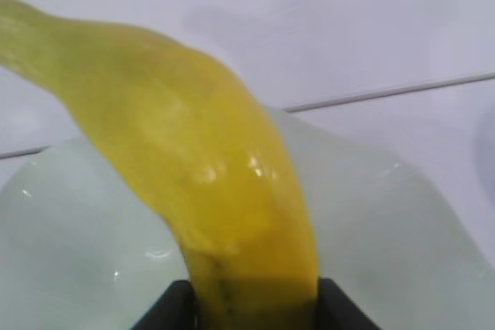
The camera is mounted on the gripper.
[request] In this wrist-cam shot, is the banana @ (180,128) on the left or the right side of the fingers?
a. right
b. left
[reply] b
